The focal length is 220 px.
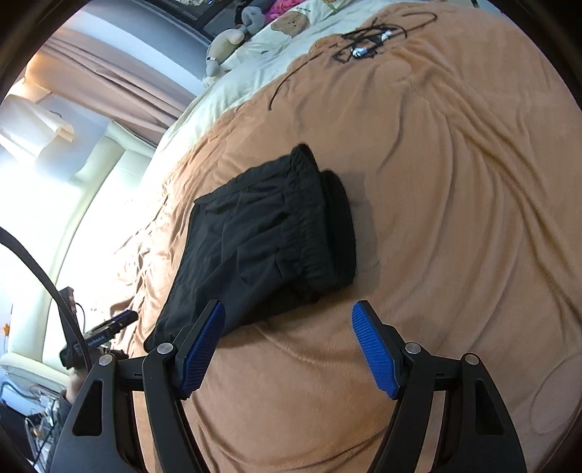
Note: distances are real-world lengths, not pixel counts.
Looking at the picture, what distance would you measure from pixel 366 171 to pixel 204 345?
0.175 meters

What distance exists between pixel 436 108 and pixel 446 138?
4.3cm

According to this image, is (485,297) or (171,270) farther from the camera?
(171,270)

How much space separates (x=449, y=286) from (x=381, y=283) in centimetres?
4.6

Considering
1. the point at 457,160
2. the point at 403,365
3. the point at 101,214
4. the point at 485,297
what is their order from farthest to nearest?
1. the point at 101,214
2. the point at 457,160
3. the point at 485,297
4. the point at 403,365

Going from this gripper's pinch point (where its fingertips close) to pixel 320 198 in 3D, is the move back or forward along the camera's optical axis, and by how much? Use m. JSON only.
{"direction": "forward", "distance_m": 0.041}

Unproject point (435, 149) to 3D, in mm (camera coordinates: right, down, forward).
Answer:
(114, -76, 146)

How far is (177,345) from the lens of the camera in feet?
0.254

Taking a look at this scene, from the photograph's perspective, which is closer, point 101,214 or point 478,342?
point 478,342

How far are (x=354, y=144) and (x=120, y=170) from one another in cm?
131.8

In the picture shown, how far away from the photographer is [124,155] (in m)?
1.003

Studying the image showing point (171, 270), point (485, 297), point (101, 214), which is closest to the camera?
point (485, 297)

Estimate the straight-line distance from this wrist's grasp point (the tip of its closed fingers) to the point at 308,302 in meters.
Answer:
0.040

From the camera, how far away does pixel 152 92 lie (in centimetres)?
77.9

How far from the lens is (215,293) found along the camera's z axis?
0.684ft

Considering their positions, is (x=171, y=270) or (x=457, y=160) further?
(x=171, y=270)

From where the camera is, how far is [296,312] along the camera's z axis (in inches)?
7.09

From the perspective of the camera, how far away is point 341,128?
0.224 m

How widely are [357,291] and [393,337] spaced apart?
0.072m

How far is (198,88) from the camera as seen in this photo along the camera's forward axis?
0.862 metres

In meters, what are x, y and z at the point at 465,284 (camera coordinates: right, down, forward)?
(0.101, 0.022, 0.104)

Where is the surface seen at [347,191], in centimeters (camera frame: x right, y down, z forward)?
(4.9, -4.6, 19.1)

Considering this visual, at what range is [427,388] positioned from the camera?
52 millimetres

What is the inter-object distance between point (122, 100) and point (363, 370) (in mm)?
1370

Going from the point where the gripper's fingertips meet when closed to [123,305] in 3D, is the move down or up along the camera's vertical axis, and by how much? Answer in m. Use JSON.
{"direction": "down", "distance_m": 0.139}

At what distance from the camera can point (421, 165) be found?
15.1cm

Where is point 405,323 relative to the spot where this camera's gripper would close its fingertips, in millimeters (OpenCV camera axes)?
(67, 10, -9)
